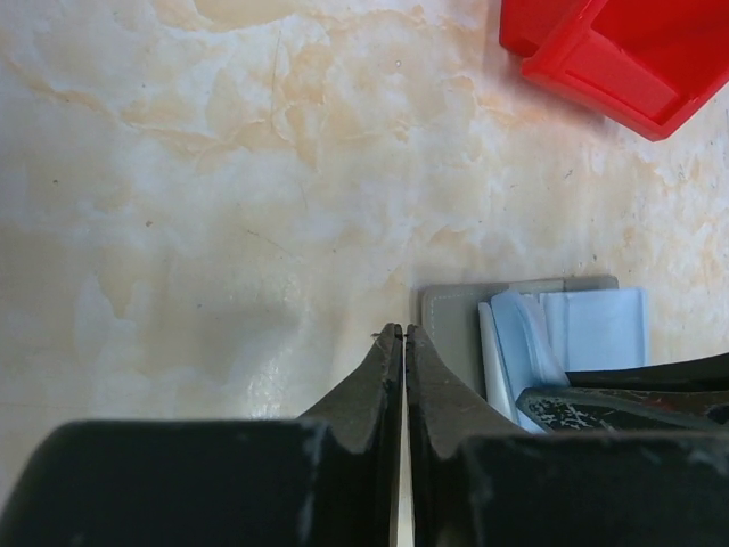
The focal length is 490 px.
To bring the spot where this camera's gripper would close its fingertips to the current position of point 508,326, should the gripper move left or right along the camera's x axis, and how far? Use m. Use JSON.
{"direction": "right", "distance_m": 0.051}

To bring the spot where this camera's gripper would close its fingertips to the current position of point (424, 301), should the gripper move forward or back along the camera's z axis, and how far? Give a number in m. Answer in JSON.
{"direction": "forward", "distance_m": 0.059}

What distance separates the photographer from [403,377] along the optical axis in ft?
0.353

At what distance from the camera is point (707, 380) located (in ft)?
0.535

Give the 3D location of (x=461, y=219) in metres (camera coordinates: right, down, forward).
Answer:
(0.044, -0.024, 0.219)

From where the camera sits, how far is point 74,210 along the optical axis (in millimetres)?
140

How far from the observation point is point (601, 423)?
0.600 ft

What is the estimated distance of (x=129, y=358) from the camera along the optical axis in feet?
0.486

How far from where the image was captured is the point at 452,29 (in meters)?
0.213

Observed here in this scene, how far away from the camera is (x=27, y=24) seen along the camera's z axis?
0.438 ft

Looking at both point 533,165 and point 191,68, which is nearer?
point 191,68

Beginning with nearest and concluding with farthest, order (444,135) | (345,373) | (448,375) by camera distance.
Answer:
(448,375) < (345,373) < (444,135)

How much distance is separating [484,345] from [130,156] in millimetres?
154

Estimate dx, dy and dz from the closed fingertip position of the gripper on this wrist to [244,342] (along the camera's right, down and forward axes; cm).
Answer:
(-5.2, 0.3, 1.8)

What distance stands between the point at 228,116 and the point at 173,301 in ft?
0.200

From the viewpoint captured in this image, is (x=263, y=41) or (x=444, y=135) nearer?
(x=263, y=41)

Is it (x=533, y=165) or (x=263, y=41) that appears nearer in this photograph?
(x=263, y=41)

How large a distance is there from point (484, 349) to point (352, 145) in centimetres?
10.5

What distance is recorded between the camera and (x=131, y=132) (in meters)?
0.147

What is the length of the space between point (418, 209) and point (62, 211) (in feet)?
0.406

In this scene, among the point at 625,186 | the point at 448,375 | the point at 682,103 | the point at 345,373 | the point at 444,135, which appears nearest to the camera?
the point at 448,375

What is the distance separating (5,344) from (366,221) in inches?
4.57

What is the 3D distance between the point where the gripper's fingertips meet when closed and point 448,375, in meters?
0.044

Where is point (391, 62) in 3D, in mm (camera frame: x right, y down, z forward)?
(11, -84, 196)

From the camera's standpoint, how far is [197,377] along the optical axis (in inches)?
6.24

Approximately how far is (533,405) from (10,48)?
0.682ft

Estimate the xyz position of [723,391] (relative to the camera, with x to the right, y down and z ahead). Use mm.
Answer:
(120, 39, 153)
